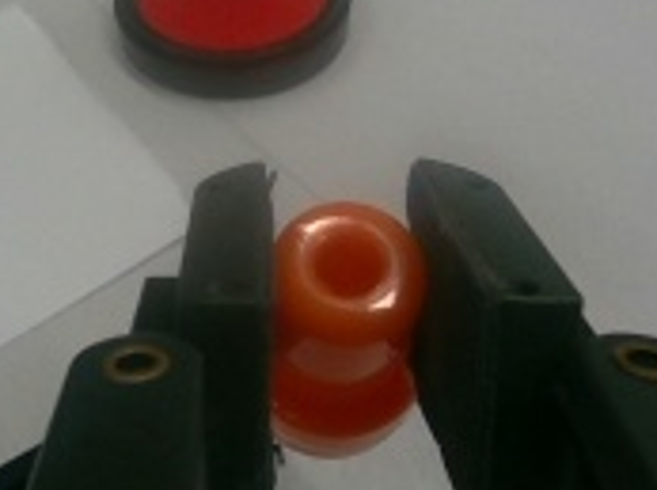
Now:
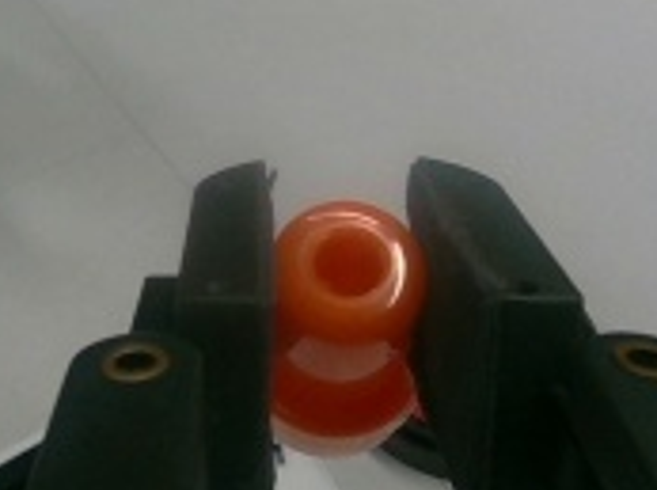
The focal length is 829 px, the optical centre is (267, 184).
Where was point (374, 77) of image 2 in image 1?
out of view
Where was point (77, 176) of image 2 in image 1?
out of view
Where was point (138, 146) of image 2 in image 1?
out of view
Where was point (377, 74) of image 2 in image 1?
out of view
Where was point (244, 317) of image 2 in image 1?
on the gripper
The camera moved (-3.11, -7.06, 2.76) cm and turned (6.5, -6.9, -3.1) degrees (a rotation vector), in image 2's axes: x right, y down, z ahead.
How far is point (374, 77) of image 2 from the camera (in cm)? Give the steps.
In image 1: out of view, so can't triangulate
Estimated depth ≈ 33.1 cm
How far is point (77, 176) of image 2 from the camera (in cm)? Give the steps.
In image 1: out of view, so can't triangulate
Estimated depth ≈ 30.1 cm
